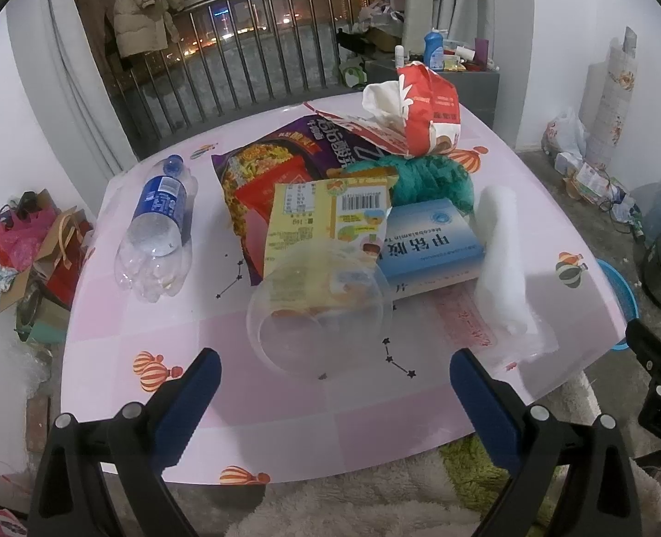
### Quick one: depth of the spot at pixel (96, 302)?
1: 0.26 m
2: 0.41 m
1: 0.26 m

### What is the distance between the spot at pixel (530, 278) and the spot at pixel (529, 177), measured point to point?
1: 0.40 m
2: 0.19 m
2: 0.19 m

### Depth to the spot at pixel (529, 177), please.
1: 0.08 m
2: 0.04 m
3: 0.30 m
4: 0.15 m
3: 0.30 m

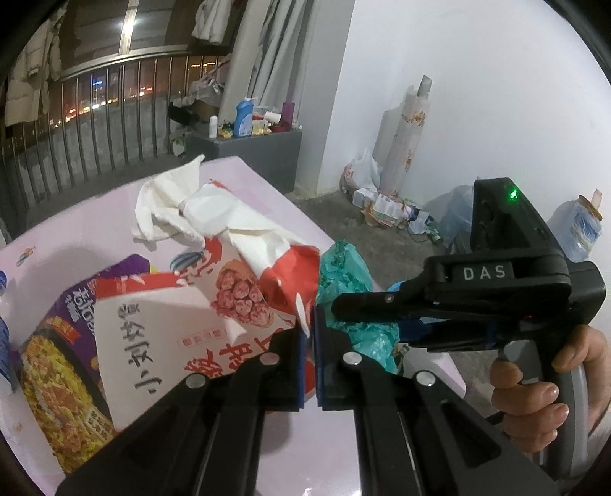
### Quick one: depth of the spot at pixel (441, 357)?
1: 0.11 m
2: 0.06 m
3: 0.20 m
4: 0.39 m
3: 0.20 m

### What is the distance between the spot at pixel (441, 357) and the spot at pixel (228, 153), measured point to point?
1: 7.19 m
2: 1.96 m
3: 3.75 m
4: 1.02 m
4: 1.02 m

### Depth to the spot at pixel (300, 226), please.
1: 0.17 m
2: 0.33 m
2: 0.33 m

